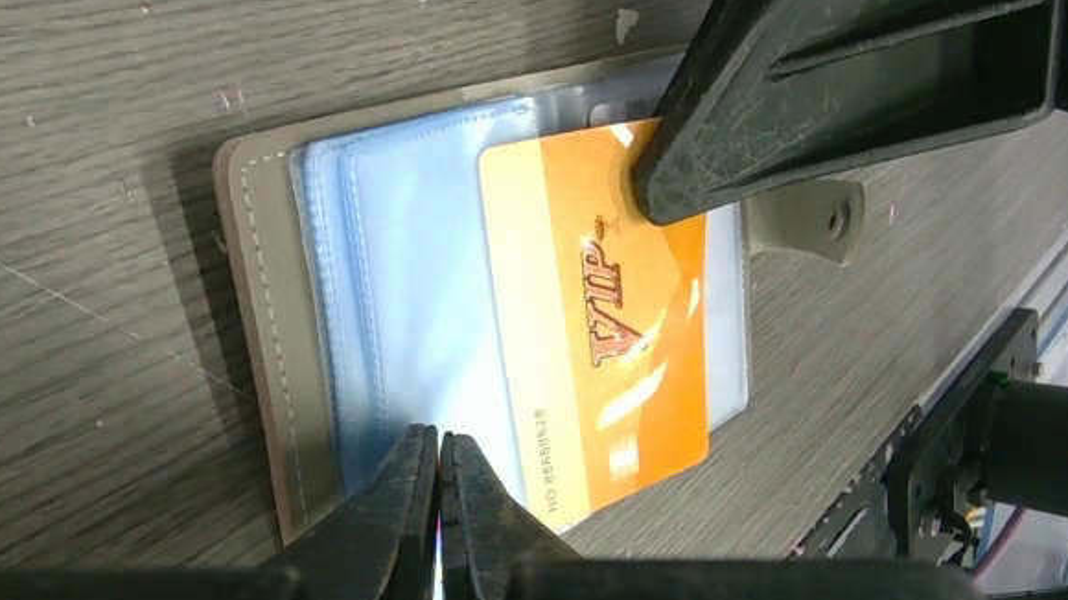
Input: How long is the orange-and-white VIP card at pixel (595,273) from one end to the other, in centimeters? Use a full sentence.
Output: The object referred to as the orange-and-white VIP card at pixel (595,273) is roughly 8.4 cm long.
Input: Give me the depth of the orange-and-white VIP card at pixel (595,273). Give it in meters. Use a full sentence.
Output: The camera sees the orange-and-white VIP card at pixel (595,273) at a depth of 0.170 m.
